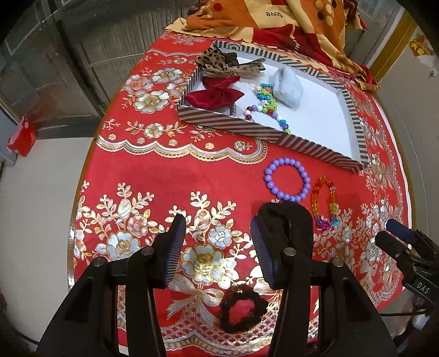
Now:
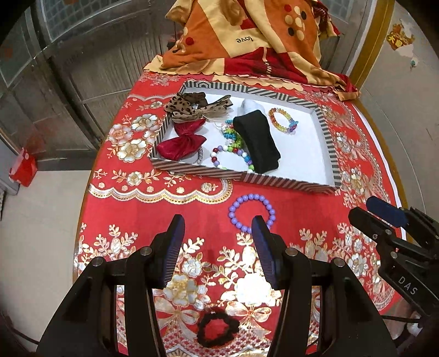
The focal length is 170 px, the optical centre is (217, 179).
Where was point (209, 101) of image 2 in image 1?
[241, 62]
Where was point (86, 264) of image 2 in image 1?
[85, 233]
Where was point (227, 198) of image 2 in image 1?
[262, 160]
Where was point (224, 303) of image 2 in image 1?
[253, 280]
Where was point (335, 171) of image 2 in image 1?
[362, 151]
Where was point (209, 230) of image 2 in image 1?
[242, 193]
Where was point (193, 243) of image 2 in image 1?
[223, 207]
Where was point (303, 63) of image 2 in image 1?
[330, 47]
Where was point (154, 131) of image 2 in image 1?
[178, 84]
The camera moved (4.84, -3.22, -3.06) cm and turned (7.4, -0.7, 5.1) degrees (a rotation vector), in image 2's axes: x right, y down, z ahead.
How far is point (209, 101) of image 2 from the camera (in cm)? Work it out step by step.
In image 1: (241, 62)
Lens distortion: too large to triangulate
Estimated depth ~ 36.1 cm
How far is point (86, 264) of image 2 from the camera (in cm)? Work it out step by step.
In image 1: (85, 233)
Lens distortion: too large to triangulate
Estimated depth ~ 19.2 cm
